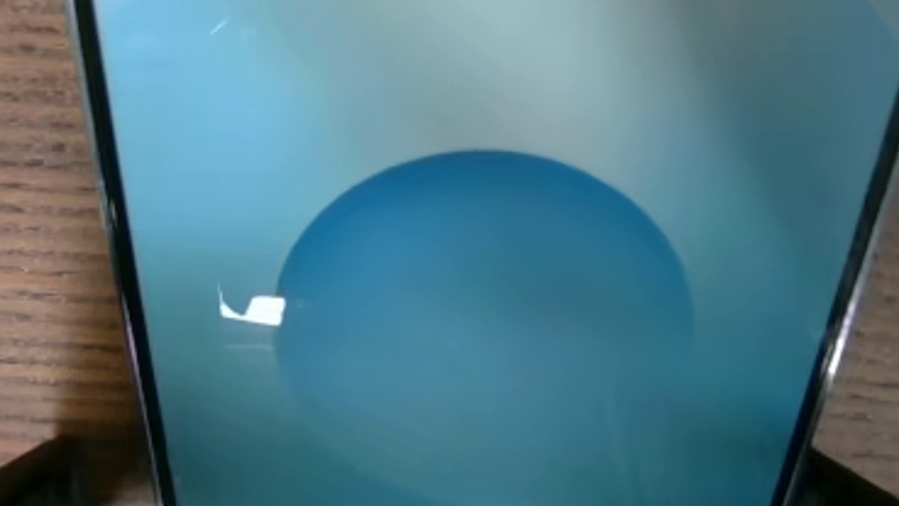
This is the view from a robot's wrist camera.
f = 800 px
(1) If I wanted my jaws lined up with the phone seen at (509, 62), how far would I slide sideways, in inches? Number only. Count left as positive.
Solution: -0.3
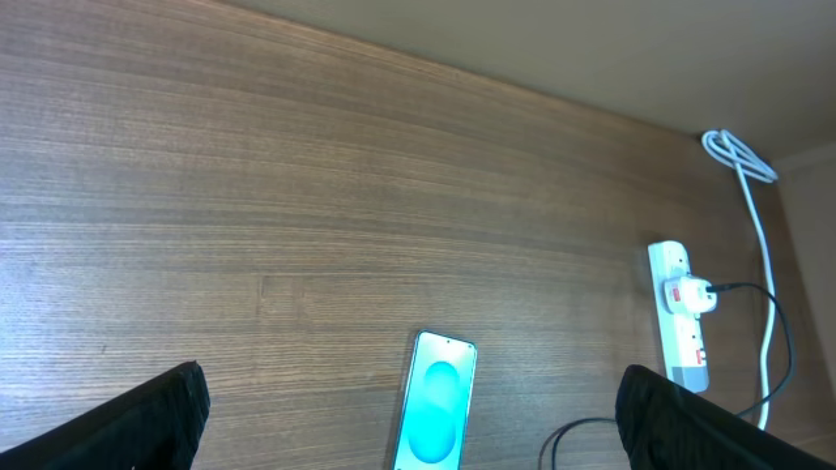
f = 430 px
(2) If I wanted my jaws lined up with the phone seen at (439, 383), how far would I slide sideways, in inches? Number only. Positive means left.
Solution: -0.8
